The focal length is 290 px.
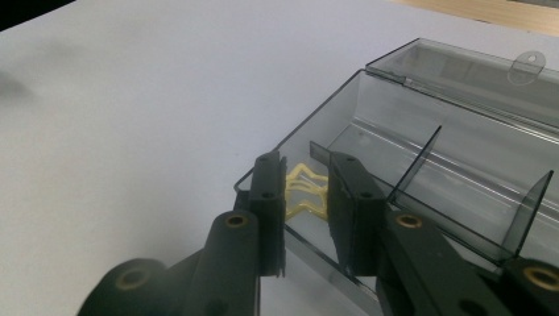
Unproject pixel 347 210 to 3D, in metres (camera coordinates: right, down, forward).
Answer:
(0.019, 0.014, 0.077)

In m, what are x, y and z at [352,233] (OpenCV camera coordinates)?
(0.019, 0.019, 0.074)

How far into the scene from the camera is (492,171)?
7.03 inches

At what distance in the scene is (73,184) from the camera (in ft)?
0.724

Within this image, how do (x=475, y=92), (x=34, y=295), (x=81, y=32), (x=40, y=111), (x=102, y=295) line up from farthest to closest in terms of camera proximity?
(x=81, y=32) → (x=40, y=111) → (x=475, y=92) → (x=34, y=295) → (x=102, y=295)

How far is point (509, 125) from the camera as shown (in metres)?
0.161

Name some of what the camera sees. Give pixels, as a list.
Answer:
- compartment box [422,163]

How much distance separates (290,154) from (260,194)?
0.313ft

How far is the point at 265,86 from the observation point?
26.6cm

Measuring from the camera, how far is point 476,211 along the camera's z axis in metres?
0.167

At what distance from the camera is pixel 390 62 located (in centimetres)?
25.2

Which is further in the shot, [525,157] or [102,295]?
[525,157]

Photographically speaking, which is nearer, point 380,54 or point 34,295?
point 34,295

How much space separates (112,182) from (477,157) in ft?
0.852

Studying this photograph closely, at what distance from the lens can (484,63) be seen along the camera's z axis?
0.243 metres

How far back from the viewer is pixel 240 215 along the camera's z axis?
74mm

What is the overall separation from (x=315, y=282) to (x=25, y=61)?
1.426 feet

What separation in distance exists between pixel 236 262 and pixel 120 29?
16.85 inches
